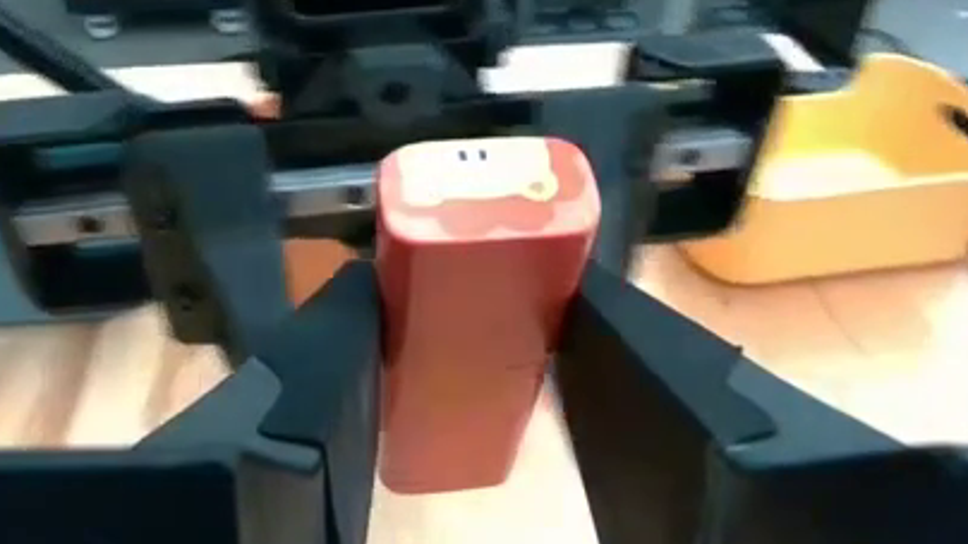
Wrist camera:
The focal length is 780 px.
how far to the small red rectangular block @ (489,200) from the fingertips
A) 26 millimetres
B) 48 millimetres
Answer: A)
